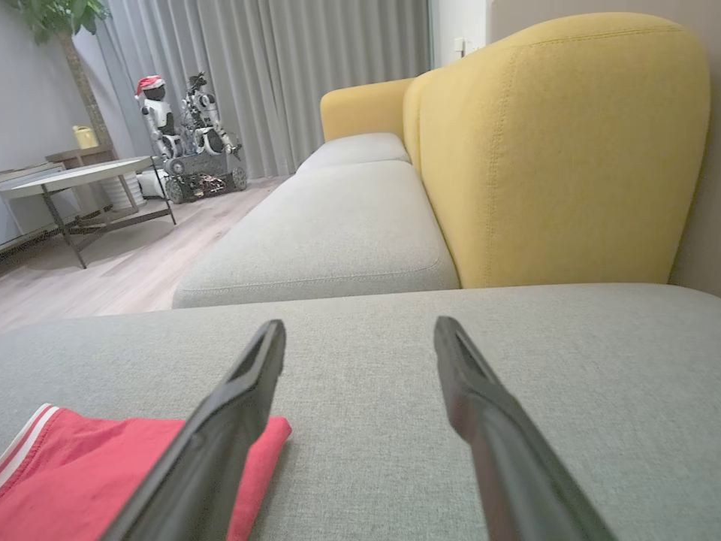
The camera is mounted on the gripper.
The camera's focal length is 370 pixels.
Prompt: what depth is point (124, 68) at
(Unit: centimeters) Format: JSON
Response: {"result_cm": 350.0}

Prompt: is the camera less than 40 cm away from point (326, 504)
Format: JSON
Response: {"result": true}

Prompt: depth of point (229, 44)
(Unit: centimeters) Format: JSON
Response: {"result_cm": 340.9}

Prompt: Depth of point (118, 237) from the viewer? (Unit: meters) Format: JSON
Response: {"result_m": 2.440}

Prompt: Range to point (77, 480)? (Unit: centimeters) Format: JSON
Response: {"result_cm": 22.5}

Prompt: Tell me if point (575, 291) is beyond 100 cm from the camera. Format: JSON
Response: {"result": false}

